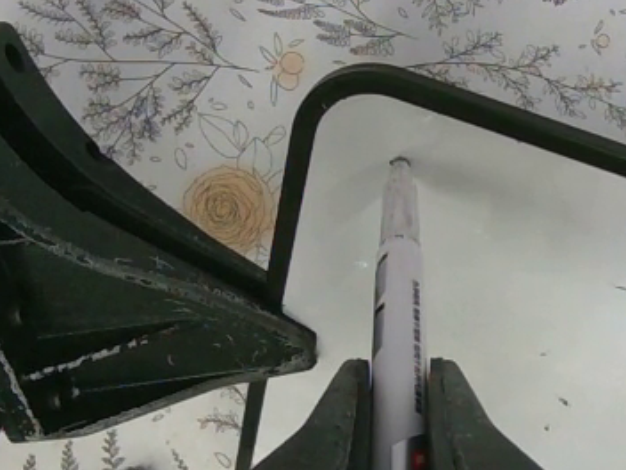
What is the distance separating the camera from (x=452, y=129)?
16.9 centimetres

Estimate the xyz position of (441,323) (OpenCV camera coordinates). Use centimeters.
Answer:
(3.5, 2.4, 20.2)

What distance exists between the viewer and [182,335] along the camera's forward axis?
22.0 centimetres

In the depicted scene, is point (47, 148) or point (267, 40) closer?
point (47, 148)

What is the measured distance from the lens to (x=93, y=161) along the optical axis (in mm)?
223

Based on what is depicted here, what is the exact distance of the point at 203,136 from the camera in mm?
353

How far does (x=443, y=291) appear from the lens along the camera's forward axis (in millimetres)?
196

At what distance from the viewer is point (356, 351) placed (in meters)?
0.222

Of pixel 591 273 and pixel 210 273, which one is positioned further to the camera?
pixel 210 273

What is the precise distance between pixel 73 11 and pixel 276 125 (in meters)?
0.105

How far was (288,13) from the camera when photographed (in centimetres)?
35.4

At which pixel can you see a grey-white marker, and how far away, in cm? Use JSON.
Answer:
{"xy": [401, 294], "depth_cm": 14.5}

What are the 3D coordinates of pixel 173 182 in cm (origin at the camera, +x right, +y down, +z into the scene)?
(-6.1, -2.3, 35.2)

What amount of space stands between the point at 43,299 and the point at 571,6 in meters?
0.257

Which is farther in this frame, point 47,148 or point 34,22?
point 34,22

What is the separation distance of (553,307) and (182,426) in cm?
20.3

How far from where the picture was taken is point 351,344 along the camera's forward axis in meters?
0.222
